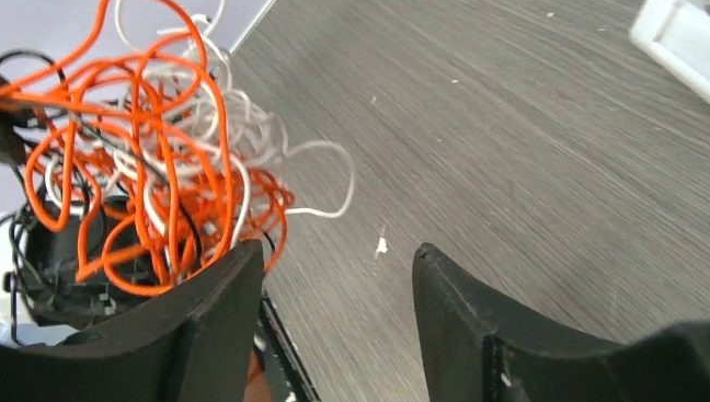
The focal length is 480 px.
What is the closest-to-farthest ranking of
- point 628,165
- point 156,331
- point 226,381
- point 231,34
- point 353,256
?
point 156,331, point 226,381, point 628,165, point 353,256, point 231,34

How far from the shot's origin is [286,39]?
18.80 inches

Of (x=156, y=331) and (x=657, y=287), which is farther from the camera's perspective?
(x=657, y=287)

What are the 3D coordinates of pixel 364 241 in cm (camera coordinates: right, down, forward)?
(0.6, 2.9, 33.9)

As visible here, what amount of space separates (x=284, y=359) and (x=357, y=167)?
15.4 cm

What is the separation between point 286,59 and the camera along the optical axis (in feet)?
1.53

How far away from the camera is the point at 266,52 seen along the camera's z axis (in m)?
0.49

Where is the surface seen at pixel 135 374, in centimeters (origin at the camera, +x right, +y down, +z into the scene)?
(-2.8, 2.2, 6.1)

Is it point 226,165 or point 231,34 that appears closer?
point 226,165

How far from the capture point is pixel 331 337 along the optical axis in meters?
0.33

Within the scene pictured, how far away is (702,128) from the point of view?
0.780ft

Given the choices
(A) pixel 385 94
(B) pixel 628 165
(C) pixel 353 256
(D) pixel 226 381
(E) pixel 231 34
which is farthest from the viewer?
(E) pixel 231 34

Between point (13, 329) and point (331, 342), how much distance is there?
20.9 cm

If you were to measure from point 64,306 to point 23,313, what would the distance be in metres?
0.03

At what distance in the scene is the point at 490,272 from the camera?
0.28 metres

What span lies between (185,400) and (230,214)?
0.07m

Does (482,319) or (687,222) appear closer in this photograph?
(482,319)

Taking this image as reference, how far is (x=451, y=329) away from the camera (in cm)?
9.9

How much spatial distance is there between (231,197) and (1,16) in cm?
51.2

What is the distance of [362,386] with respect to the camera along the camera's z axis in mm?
305

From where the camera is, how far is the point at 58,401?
1.92 inches

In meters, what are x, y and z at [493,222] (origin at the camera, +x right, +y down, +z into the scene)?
(0.083, 0.013, 0.287)

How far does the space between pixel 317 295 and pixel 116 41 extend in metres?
0.41
